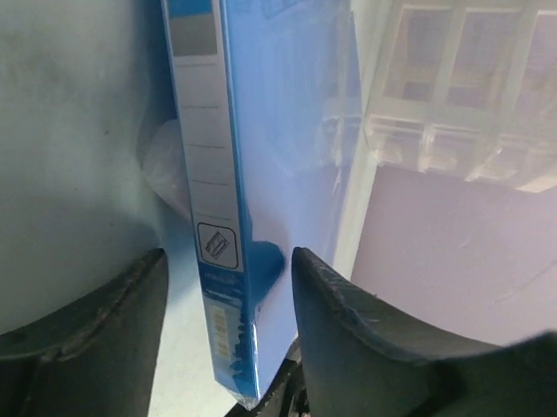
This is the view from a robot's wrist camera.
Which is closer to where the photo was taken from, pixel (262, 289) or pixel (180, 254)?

Pixel (262, 289).

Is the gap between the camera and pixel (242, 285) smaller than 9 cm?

No.

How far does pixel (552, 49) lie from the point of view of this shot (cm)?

Approximately 46.9 cm.

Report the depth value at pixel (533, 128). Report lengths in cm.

Approximately 46.2 cm.

